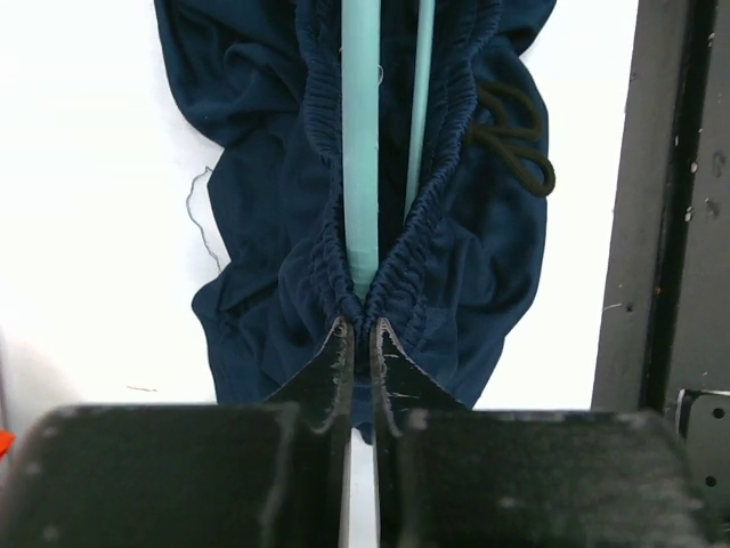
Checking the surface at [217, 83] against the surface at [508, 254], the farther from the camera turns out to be the surface at [217, 83].
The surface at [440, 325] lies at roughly 0.248 m from the camera.
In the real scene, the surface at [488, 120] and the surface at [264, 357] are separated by 0.204 m, point to point.
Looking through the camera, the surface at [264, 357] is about 0.296 m away.
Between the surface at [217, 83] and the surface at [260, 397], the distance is 0.221 m.
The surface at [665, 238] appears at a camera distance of 0.273 m.
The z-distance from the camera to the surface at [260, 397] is 0.295 m.
